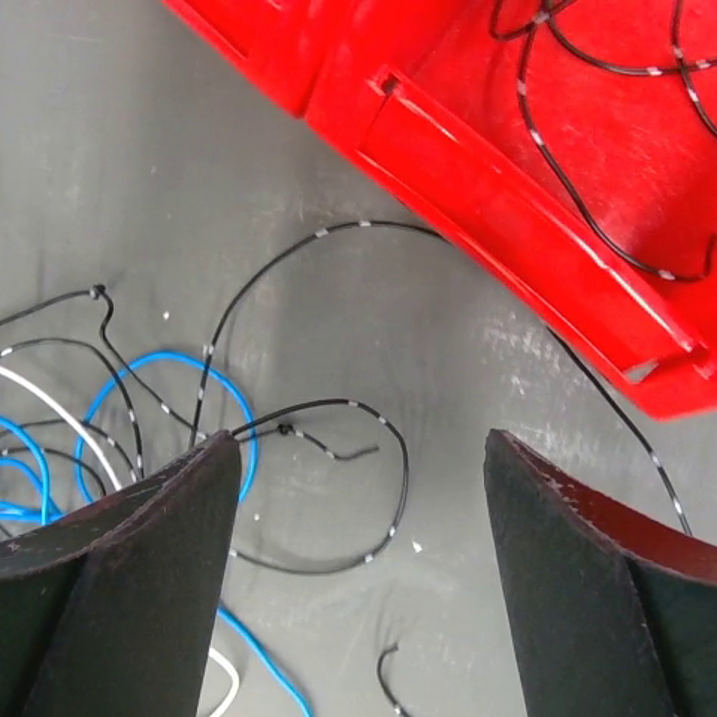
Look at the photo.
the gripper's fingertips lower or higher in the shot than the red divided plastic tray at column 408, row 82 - lower
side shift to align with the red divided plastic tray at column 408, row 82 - 1.1 centimetres right
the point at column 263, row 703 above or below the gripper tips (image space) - below
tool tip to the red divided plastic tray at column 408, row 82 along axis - 4.4 centimetres
